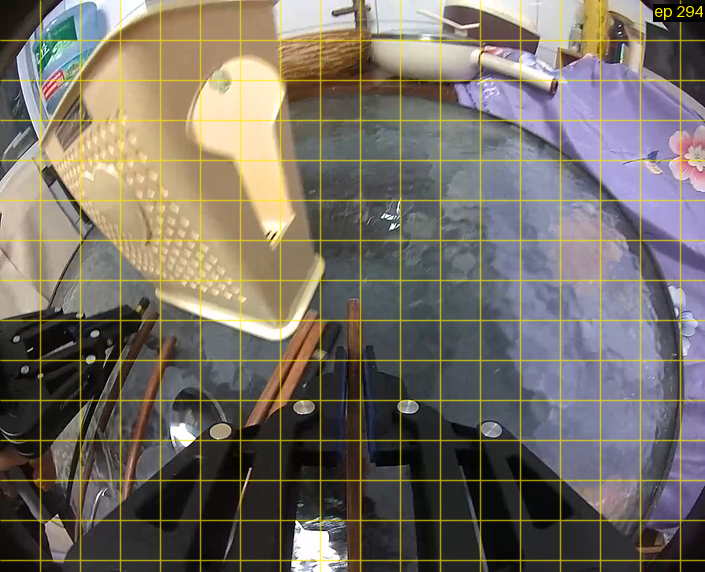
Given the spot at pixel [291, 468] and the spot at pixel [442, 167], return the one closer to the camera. the spot at pixel [291, 468]
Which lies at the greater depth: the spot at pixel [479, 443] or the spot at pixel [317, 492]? the spot at pixel [317, 492]
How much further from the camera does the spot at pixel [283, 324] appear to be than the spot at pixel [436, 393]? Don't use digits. twenty-two millimetres
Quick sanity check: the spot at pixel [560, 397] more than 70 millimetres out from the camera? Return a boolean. true
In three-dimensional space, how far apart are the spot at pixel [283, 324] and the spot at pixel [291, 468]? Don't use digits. ninety-seven millimetres
